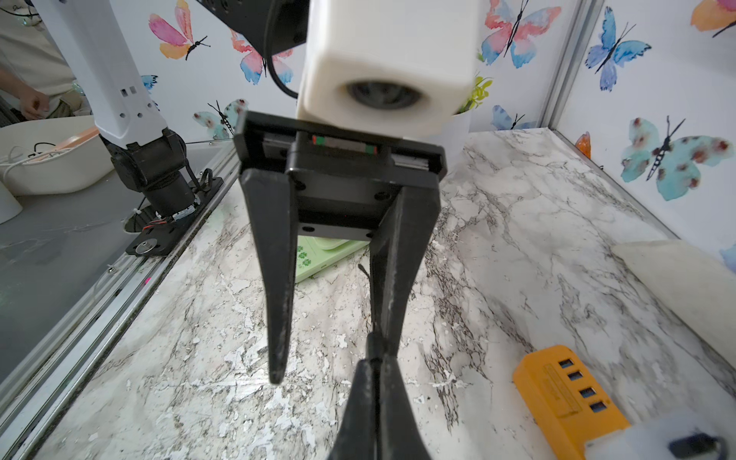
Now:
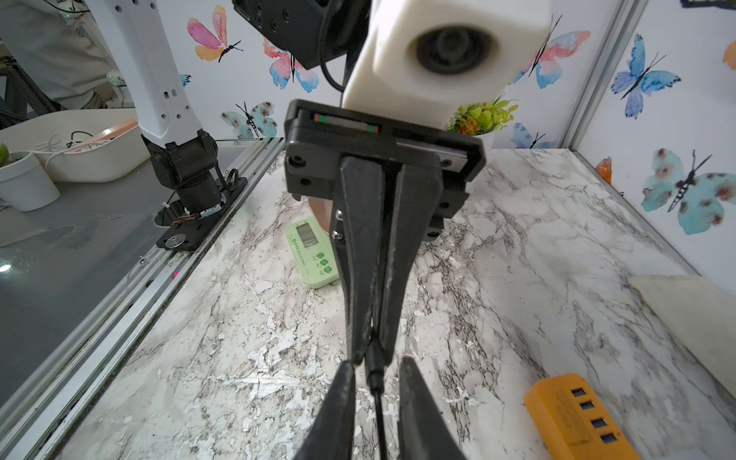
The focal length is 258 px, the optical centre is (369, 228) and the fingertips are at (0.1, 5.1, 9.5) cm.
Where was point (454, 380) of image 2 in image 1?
[440, 364]
